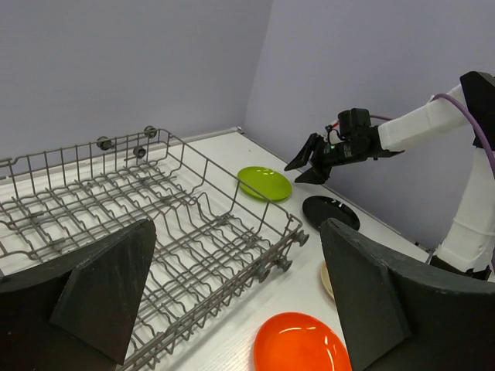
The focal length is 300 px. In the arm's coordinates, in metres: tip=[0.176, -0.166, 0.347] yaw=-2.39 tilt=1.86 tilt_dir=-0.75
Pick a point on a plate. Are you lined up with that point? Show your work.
Plate: at (292, 342)
Going straight down, the gripper lands: below the picture
Error right in the picture: about 0.151 m
Error up in the picture: about 0.144 m
Picture right, in the arm's axes = (cos(yaw), sin(yaw)) = (cos(-2.39), sin(-2.39)) = (-0.731, -0.683)
Picture up, in the arm's axes = (-sin(yaw), cos(yaw)) = (0.683, -0.731)
Move = error right * picture right + error up * picture up = 0.151 * (-0.731, -0.683) + 0.144 * (0.683, -0.731) = (-0.012, -0.208) m
New position = tip + move = (0.176, -0.166) + (-0.012, -0.208) = (0.164, -0.374) m
Distance to move = sqrt((-0.012)^2 + (-0.208)^2) = 0.208 m
Lined up (within 0.02 m)? 0.208 >= 0.02, so no
